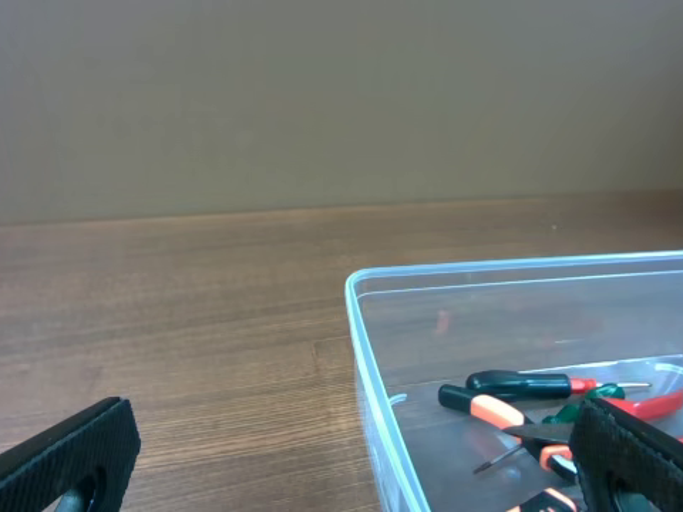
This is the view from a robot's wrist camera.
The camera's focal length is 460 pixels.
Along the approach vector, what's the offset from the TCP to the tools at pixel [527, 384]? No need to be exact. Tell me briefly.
7 inches forward.
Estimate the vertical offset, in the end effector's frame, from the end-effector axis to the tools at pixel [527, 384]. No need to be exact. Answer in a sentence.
Shift 6 inches down.
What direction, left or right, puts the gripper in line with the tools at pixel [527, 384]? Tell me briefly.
From what I can see, right.
